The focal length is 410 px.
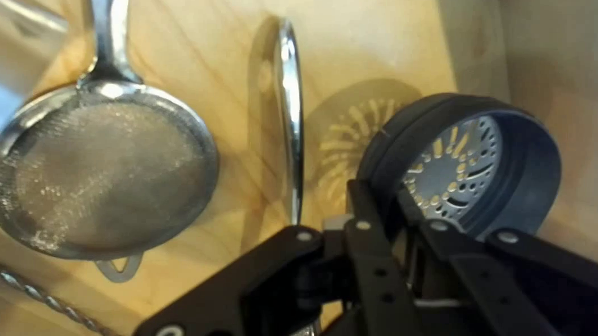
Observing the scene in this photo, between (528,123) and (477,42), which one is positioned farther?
(477,42)

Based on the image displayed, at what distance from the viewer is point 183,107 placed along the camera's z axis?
15.1 centimetres

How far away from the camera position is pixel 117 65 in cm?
13.4

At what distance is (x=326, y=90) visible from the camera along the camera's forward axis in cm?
17.9

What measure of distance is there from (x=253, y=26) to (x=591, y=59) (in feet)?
0.45

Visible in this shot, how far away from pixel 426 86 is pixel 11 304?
7.96 inches

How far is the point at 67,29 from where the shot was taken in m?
0.12

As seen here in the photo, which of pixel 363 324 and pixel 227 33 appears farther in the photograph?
pixel 227 33

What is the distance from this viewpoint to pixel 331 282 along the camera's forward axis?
0.12m

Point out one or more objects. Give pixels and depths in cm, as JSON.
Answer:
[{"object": "black bowl", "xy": [459, 166], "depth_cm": 18.7}, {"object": "twisted rod", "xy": [29, 289], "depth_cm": 16.2}, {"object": "round strainer", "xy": [102, 172], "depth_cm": 15.0}, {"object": "open drawer", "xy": [352, 8], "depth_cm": 16.4}, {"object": "thin metal utensil", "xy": [296, 121], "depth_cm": 16.2}, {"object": "metal disc", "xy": [436, 179], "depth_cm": 18.5}]

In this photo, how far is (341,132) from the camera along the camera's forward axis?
19.7 centimetres

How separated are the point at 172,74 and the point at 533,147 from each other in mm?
155

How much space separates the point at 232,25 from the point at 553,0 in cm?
12.9

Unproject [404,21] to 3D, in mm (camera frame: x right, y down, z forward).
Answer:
(46, -64, 179)

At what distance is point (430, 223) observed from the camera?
0.13 metres

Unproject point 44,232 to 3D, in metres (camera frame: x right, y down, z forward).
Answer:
(-0.093, 0.023, 0.152)

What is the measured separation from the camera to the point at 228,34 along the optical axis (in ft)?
0.48

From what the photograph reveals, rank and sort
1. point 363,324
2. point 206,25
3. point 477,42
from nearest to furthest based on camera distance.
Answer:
1. point 363,324
2. point 206,25
3. point 477,42
